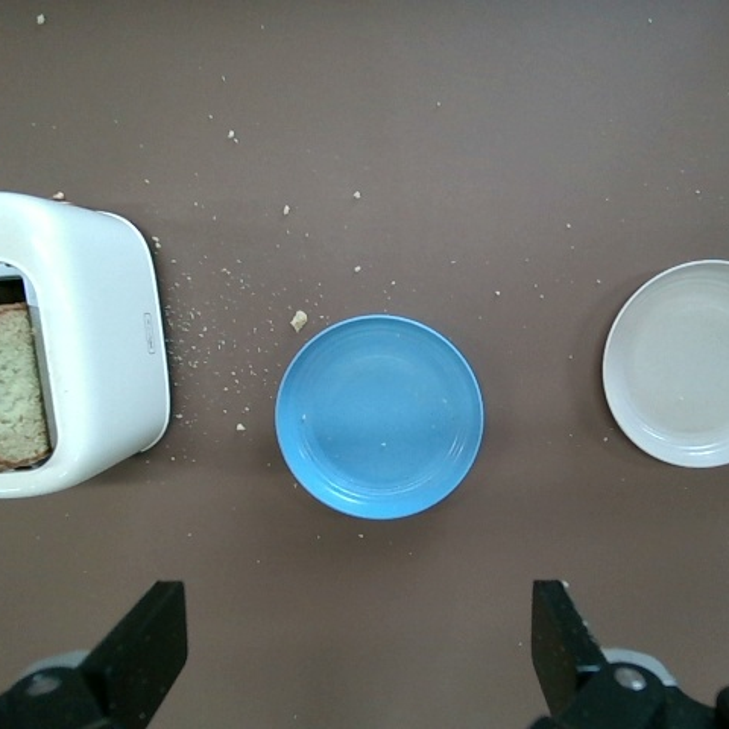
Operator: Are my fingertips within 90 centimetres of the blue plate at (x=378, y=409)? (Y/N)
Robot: Y
